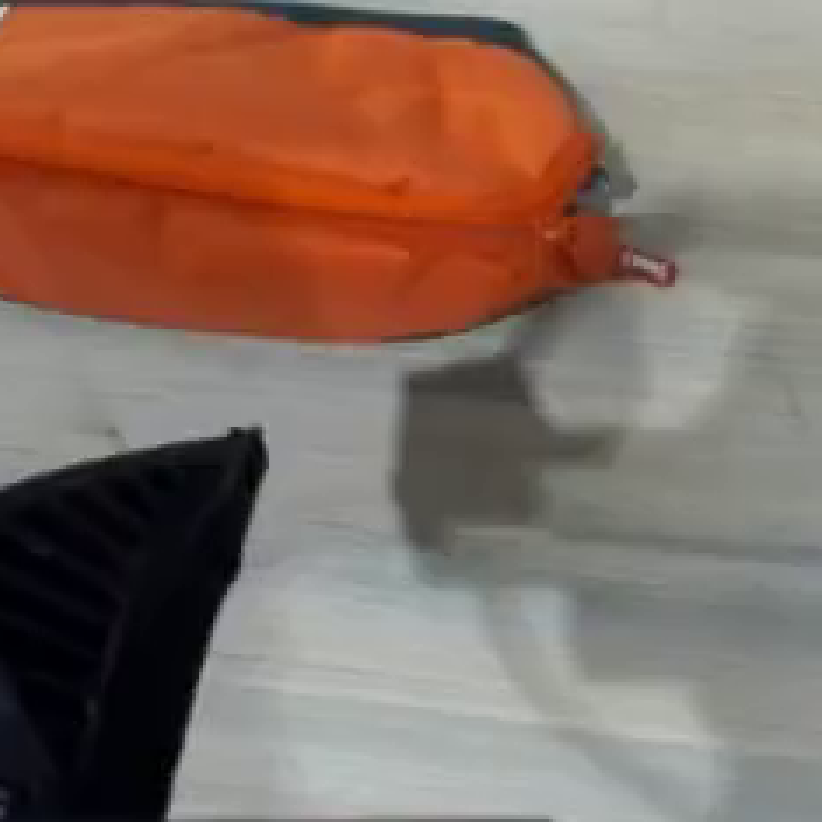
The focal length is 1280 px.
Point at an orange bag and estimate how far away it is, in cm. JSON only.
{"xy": [299, 173], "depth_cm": 29.7}
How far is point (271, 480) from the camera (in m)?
0.378
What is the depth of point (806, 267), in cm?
36.5
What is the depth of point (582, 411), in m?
0.371
